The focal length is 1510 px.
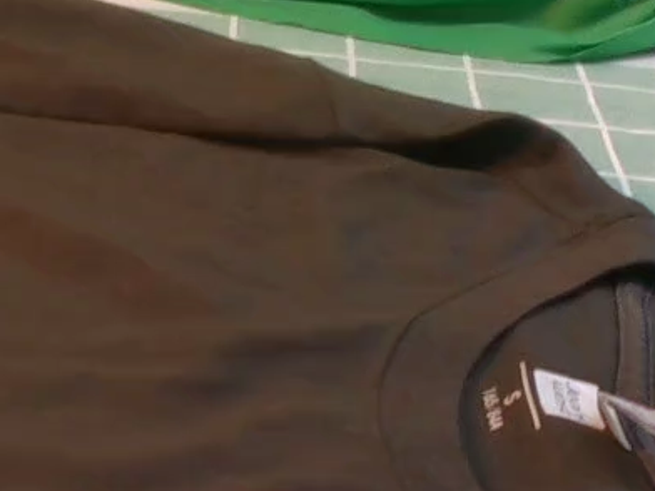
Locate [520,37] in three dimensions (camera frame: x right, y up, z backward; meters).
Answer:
(0.078, 0.084, -0.620)

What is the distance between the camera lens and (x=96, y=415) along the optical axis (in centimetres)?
39.3

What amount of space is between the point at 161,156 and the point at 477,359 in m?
0.140

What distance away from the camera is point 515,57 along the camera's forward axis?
0.616 meters

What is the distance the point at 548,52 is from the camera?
61.8cm

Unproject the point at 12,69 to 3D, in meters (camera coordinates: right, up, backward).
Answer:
(-0.108, 0.060, -0.530)

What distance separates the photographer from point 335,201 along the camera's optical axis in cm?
50.0

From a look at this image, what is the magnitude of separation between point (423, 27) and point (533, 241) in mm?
161

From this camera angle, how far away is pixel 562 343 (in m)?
0.444

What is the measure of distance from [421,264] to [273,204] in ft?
0.181

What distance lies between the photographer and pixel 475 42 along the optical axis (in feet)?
2.032

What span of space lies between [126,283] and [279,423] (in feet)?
0.253

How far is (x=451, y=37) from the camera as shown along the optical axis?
0.620 m

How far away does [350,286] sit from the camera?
46.0 centimetres

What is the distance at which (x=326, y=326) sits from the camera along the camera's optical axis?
0.438 m

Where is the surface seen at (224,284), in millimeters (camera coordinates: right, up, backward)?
(-31, -12, -452)
